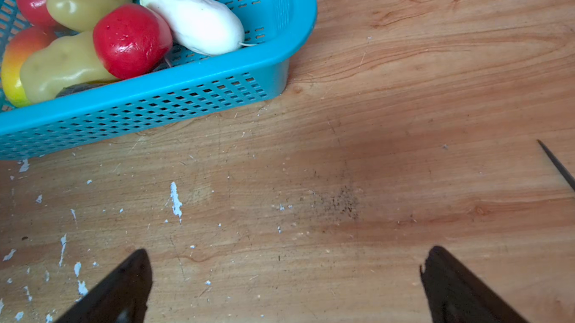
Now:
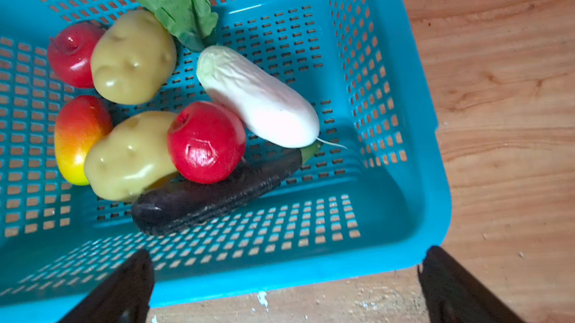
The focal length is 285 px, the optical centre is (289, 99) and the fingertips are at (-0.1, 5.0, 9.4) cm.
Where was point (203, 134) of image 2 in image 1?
[126, 28]
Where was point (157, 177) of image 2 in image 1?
[87, 80]
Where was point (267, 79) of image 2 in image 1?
out of view
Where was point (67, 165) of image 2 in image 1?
[10, 81]
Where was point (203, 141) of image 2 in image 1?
[125, 33]
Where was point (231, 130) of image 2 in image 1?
[155, 25]
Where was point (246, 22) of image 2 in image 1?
out of view
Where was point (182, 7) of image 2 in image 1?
out of view
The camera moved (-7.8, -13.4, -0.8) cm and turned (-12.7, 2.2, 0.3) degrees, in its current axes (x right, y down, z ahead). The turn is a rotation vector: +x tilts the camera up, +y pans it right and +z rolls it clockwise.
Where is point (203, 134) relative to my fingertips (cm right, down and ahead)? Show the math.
In image 1: (126, 28)
Lens distortion: small
Without the rotation = (126, 28) rotated by (12.7, -2.2, -0.3) degrees = (95, -46)
Shift in y = -46 − 134 = -180 px
Pixels from centre = -46 − 99 = -145 px
Depth = (focal length × move down − pixels from centre × move ahead) ÷ shift = (285 × (-13.4) − (-145) × (-0.8)) ÷ (-180) = (-3819 − 116) ÷ (-180) = -3935 ÷ (-180) = 21.9 cm
Right of the camera = (x − centre x) × depth ÷ focal length = (203 − 289) × 21.9 ÷ 285 = -6.6 cm
Down from the camera = (y − centre y) × depth ÷ focal length = (134 − 99) × 21.9 ÷ 285 = 2.7 cm
Offset = (right, down, depth) − fingertips = (-6.6, 2.7, 21.9) − (-0.1, 5.0, 9.4) = (-6.5, -2.3, 12.5) cm
Between the fingers? no
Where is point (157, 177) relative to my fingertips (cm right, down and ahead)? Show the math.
In image 1: (87, 80)
Lens distortion: small
Without the rotation = (87, 80) rotated by (12.7, -2.2, -0.3) degrees = (61, 14)
Shift in y = 14 − 177 = -163 px
Pixels from centre = 14 − 99 = -85 px
Depth = (focal length × move down − pixels from centre × move ahead) ÷ shift = (285 × (-13.4) − (-85) × (-0.8)) ÷ (-163) = (-3819 − 68) ÷ (-163) = -3887 ÷ (-163) = 23.8 cm
Right of the camera ≈ -11.0 cm
Down from the camera ≈ 6.2 cm
Offset = (right, down, depth) − fingertips = (-11.0, 6.2, 23.8) − (-0.1, 5.0, 9.4) = (-10.9, 1.2, 14.4) cm
Between the fingers? no
